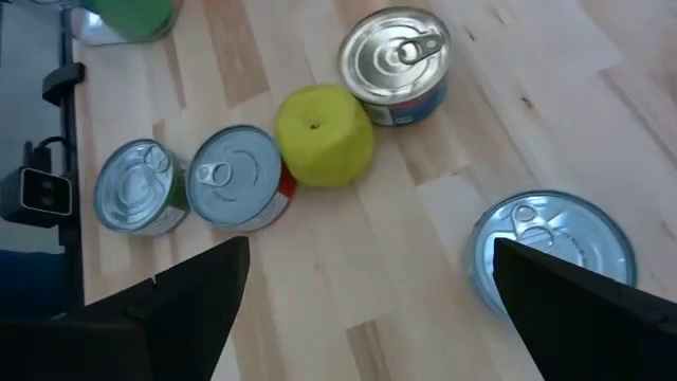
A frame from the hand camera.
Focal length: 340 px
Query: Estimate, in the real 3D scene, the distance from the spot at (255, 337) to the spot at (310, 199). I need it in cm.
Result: Estimated: 12 centimeters.
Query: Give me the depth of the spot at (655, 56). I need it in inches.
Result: Approximately 10 inches.
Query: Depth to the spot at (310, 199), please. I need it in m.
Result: Roughly 0.29 meters.
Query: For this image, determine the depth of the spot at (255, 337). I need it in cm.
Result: That's 27 centimeters.
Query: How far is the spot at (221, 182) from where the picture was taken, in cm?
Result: About 28 centimeters from the camera.
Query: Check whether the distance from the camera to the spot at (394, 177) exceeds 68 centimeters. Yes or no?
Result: no
